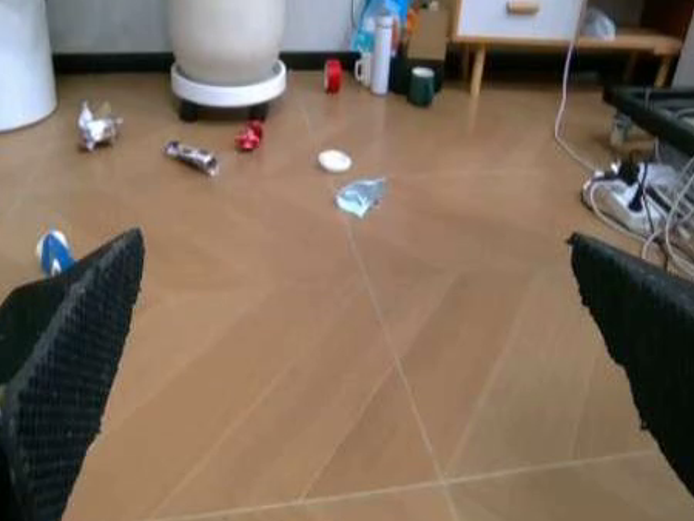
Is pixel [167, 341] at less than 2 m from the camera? Yes.
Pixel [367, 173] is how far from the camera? About 1.41 m.
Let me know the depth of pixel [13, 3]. About 1.34 m.
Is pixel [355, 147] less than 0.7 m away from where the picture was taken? No.
